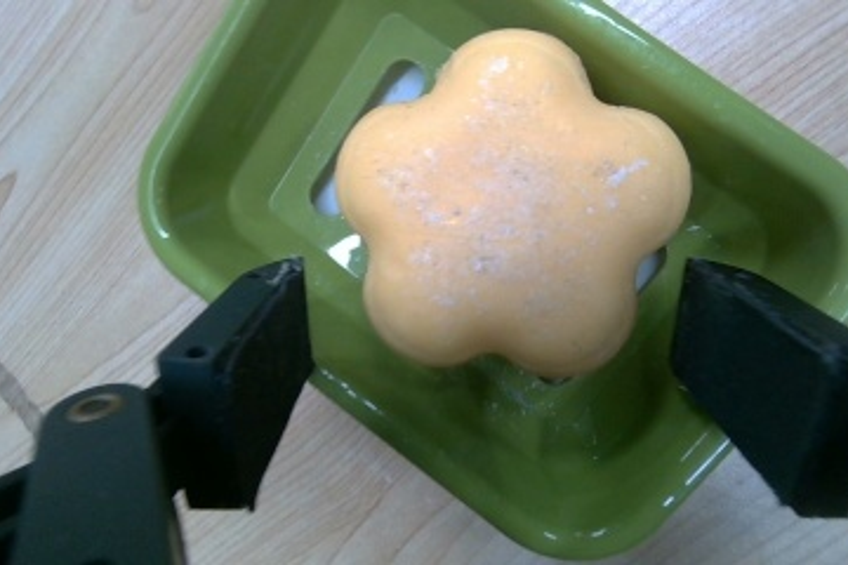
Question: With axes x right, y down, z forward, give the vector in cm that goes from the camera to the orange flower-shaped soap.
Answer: 1.1, -1.5, 7.6

